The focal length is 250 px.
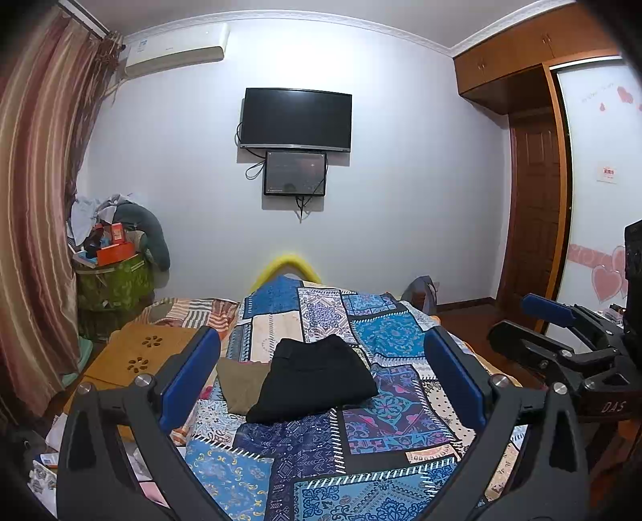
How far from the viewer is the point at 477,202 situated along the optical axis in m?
1.890

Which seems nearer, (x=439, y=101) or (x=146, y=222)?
(x=146, y=222)

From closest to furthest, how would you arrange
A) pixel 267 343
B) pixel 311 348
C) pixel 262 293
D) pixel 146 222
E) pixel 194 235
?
pixel 311 348 < pixel 267 343 < pixel 262 293 < pixel 146 222 < pixel 194 235

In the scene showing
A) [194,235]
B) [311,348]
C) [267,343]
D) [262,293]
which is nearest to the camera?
[311,348]

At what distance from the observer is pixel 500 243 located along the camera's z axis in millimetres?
2053

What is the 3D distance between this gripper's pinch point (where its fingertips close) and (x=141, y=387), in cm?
10.4

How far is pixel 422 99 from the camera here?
5.115 feet

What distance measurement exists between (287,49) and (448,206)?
1.790m

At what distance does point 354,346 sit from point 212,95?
1.736 meters

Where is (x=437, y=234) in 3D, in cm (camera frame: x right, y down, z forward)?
(96.1, -20.8, 187.3)

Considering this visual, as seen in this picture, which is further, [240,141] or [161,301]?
[240,141]

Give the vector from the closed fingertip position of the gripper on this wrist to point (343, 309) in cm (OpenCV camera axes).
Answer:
(7.6, 14.8, 74.1)

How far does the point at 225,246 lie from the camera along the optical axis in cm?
157.4

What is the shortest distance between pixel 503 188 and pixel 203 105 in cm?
275.4

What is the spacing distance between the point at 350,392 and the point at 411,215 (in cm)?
161.0

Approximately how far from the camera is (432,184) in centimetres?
175.4

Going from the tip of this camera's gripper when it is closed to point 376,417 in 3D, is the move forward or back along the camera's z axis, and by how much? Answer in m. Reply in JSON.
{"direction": "forward", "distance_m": 0.260}

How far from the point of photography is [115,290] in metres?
1.043

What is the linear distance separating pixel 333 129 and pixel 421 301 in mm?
1190

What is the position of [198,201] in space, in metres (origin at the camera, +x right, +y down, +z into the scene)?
(-0.830, -0.387, 1.462)

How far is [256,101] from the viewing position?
130.1 cm

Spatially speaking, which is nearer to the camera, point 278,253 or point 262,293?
point 262,293

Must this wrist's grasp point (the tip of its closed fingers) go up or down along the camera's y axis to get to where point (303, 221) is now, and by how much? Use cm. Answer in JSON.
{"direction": "up", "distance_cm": 29.3}

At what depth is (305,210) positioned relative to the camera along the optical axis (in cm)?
162.3

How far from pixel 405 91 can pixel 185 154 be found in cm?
169.6

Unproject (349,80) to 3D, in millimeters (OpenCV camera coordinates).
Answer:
(199, -1297, 1428)

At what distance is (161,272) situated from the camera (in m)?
1.508
